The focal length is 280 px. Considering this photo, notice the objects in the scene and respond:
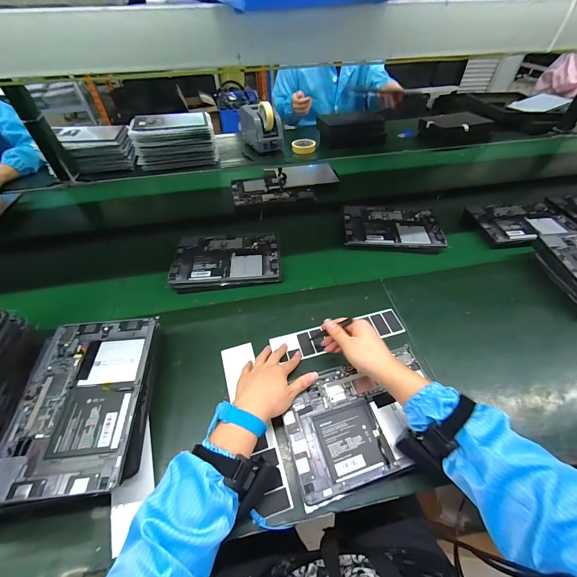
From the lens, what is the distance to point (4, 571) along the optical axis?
0.364 metres

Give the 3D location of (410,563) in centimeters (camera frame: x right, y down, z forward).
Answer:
(19.5, 44.0, 45.3)

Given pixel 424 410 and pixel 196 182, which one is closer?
pixel 424 410

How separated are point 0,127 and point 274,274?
1223mm

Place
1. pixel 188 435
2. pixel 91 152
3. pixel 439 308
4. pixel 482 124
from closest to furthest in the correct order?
pixel 188 435, pixel 439 308, pixel 91 152, pixel 482 124

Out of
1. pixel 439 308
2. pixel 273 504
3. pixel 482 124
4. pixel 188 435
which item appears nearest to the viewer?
pixel 273 504

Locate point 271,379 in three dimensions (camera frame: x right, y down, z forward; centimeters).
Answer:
(-2.7, 14.3, 44.3)

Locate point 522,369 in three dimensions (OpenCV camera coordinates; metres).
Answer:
(0.435, 0.150, 0.526)

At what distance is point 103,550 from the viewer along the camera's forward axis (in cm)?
36.4

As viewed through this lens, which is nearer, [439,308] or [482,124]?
[439,308]

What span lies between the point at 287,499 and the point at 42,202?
1128 mm

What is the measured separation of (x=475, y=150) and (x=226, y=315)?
1.177 meters

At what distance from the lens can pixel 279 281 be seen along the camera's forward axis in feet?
2.134

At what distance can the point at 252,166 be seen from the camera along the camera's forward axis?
111.1 centimetres

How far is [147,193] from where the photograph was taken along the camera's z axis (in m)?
1.111

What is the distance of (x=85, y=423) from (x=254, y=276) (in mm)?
393

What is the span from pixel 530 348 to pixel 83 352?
81.8 centimetres

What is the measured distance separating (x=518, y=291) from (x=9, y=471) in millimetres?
936

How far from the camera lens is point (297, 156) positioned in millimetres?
1163

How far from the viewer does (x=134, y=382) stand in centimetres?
43.2

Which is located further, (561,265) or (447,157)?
(447,157)

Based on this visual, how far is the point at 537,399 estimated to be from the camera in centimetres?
48.8

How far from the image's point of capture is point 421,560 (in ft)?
1.471
